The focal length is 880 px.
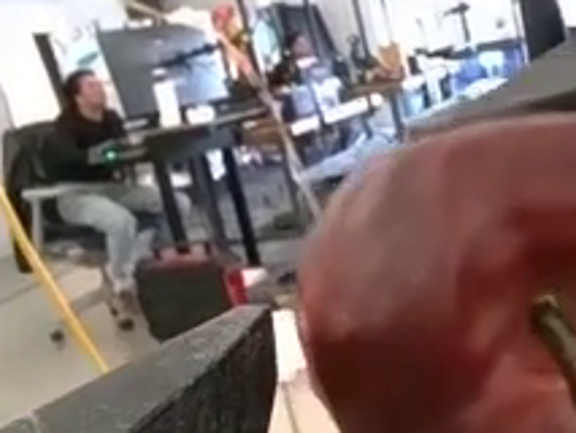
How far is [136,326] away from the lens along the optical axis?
429.3cm

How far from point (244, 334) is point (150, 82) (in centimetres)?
425.6

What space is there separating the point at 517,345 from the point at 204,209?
4.358 m

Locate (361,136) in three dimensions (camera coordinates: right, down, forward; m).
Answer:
(0.448, -0.475, 5.271)

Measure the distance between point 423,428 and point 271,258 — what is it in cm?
451.2

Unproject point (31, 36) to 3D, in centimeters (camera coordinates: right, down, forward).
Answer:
(-150.3, -109.2, 576.9)

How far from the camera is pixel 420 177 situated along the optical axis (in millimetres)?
102

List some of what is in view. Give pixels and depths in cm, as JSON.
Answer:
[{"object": "dark red fruit", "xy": [528, 339], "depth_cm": 9.6}]

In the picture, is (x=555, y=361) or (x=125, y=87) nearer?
(x=555, y=361)

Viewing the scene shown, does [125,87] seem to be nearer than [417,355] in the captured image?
No

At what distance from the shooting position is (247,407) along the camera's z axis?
10.0cm

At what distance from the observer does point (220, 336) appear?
9.9 cm

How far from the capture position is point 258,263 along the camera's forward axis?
4507 mm

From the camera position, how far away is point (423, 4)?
525.5 cm

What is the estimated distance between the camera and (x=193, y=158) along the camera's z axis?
4.298 m

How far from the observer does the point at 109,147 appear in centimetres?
420.2

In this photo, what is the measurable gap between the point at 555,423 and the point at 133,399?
0.045 meters
